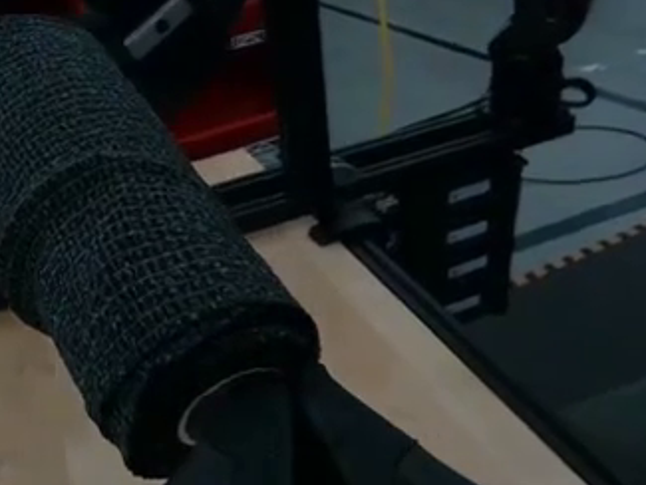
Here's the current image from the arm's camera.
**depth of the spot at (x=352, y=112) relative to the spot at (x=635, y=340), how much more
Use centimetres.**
approximately 138 cm

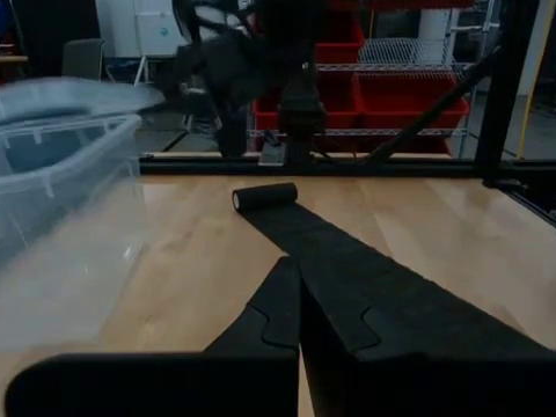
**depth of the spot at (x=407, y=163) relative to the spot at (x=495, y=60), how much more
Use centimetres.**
approximately 10 cm

